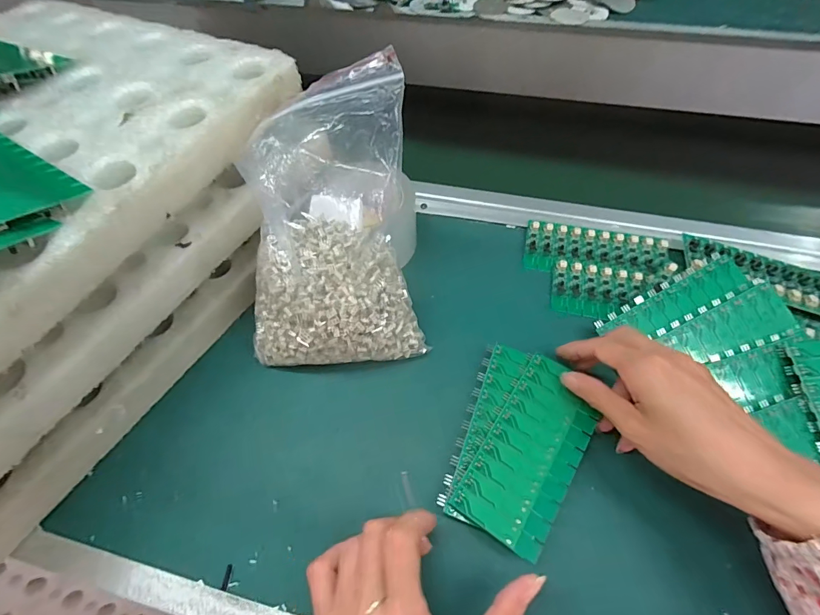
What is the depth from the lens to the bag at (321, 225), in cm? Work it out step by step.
Edges: (323, 76), (349, 364)
Real span across the view ~ 22.7 cm
Apparent span = sqrt((349 - 323)**2 + (364 - 76)**2) = 289 px
Focal length ~ 390 px
Depth = focal length * real span / apparent span = 390 * 22.7 / 289 = 30.6 cm
